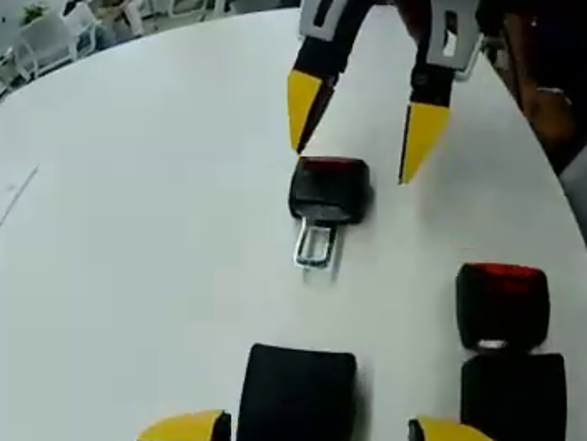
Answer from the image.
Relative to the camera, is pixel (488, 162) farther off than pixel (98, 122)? No.
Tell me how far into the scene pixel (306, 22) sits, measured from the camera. 7.5 inches.
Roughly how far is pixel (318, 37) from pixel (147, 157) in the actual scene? 8.1 inches.
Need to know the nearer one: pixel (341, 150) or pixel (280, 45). Pixel (341, 150).
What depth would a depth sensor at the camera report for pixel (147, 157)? 12.5 inches.
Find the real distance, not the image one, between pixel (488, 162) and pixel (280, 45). 12.8 inches.
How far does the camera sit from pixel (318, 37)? 7.6 inches.
